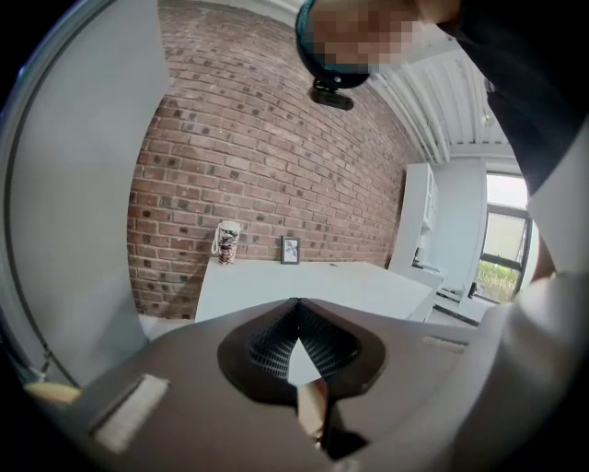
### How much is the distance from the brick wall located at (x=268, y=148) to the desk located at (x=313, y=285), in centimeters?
66.6 centimeters or so.

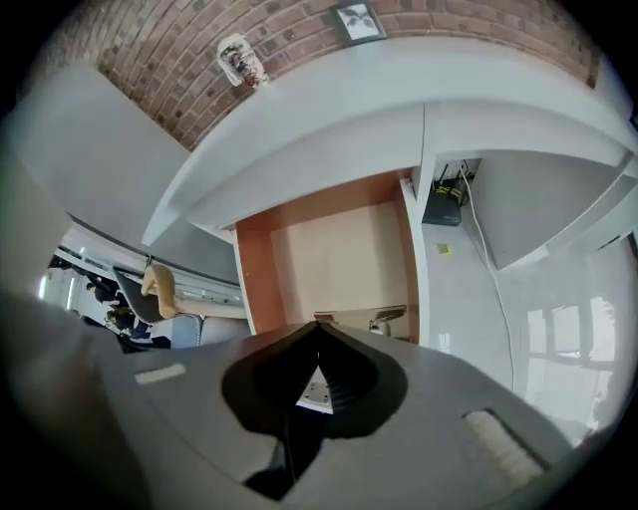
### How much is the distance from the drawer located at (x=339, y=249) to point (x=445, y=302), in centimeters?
55.0 centimeters or so.

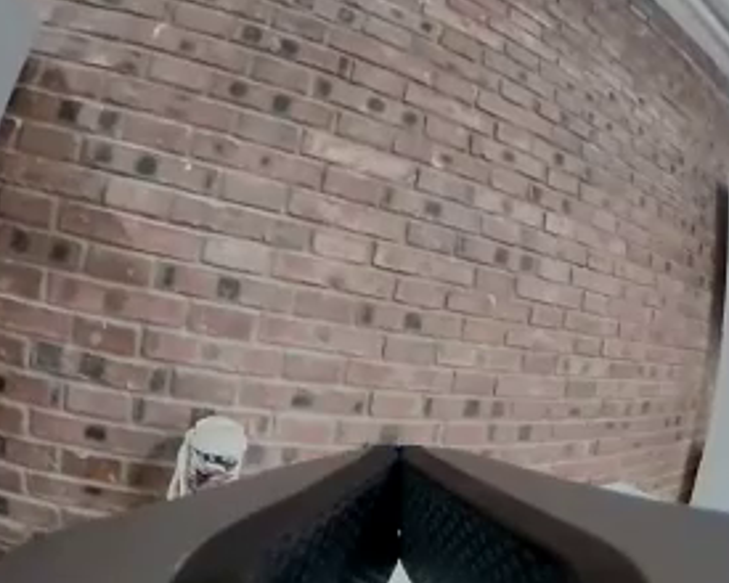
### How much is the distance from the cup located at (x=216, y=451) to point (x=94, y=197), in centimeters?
44.1 centimeters or so.

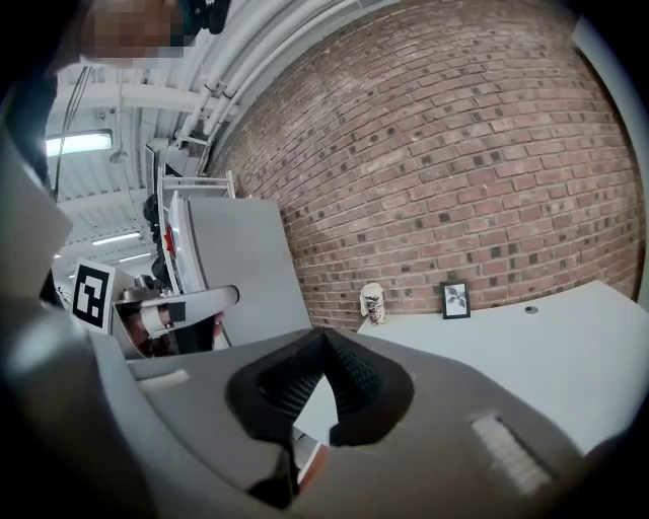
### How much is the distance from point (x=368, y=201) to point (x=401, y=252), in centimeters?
26.1 centimeters or so.

